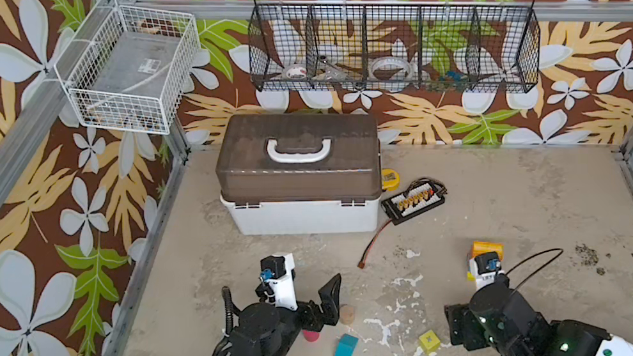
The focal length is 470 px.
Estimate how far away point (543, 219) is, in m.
1.096
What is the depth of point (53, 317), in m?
0.784
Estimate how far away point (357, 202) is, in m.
0.941
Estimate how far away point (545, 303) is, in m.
0.955
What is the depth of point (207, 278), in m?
0.989
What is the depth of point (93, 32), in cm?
84.9
